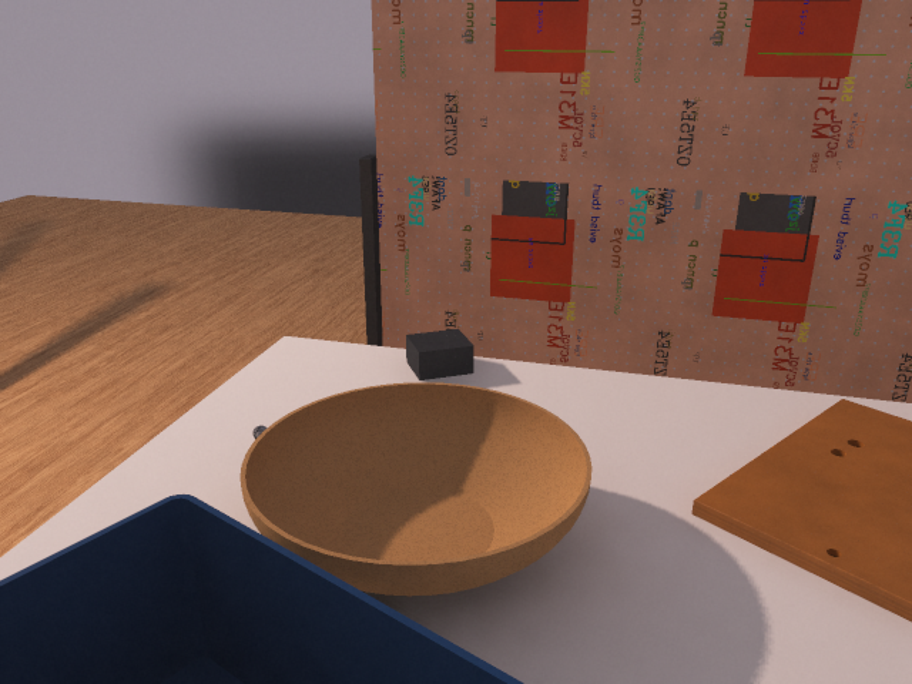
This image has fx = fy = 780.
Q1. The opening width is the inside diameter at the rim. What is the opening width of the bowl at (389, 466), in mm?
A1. 170

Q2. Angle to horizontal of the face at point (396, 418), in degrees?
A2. 53

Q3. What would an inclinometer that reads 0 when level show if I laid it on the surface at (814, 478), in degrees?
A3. 0

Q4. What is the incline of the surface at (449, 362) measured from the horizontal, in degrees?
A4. 90

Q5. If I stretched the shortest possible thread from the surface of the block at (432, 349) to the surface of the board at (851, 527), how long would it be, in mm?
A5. 217

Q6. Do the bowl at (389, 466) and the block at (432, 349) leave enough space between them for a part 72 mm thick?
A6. yep

